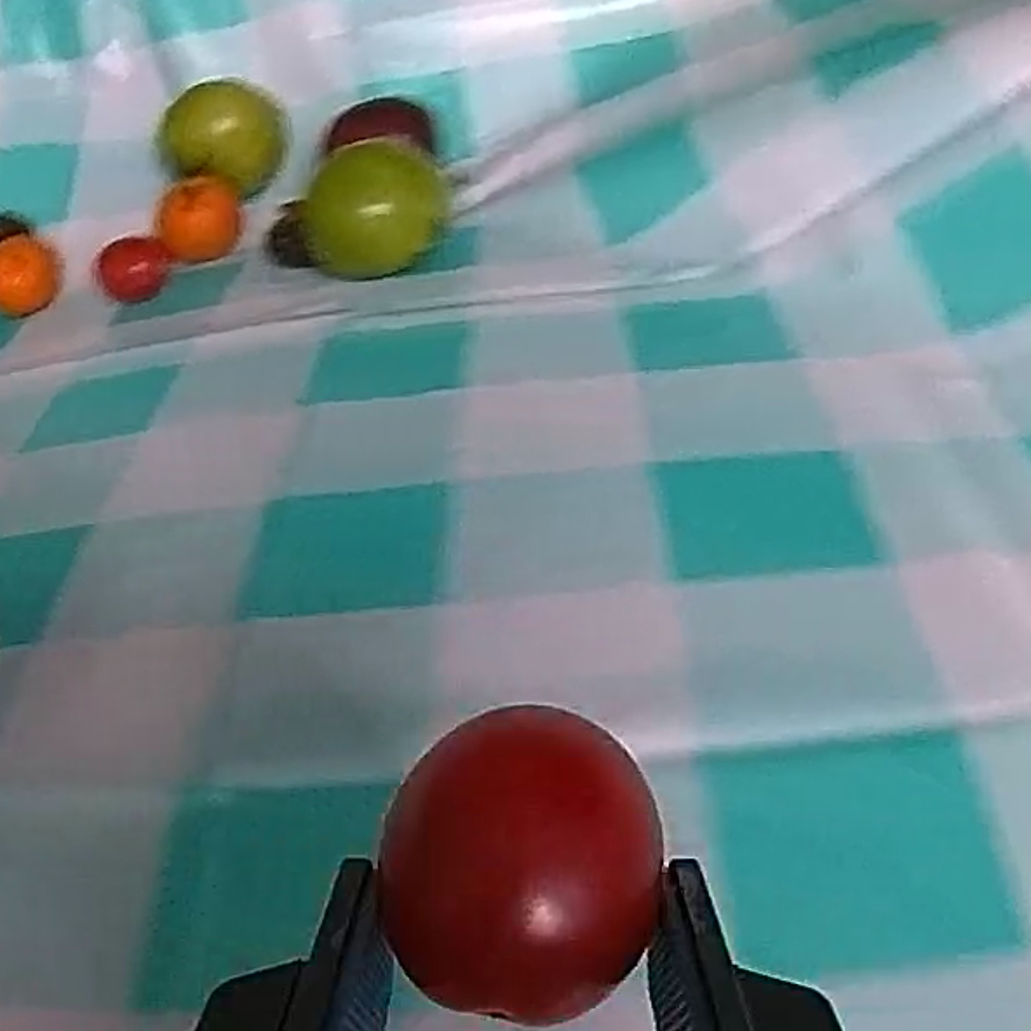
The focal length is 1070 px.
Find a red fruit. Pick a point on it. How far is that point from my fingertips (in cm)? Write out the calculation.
Where the fingertips would meet: at (527, 923), depth: about 12.9 cm
Red fruit: at (516, 847), depth: about 10.8 cm
Ahead = object depth - fingertip depth = 10.8 - 12.9 = -2.1 cm
Right of the fingertips: about -0.1 cm
Down from the fingertips: about -1.4 cm
Straight-line distance = sqrt(ahead^2 + right^2 + down^2) = sqrt((-2.1)^2 + (-0.1)^2 + (-1.4)^2) = 2.5 cm
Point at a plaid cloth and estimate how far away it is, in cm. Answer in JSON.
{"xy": [981, 359], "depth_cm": 32.7}
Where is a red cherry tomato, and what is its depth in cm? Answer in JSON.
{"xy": [129, 265], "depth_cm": 45.2}
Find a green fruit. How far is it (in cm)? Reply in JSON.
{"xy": [371, 211], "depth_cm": 41.1}
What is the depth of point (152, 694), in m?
0.26
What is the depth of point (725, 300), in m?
0.39
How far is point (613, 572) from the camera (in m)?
0.27
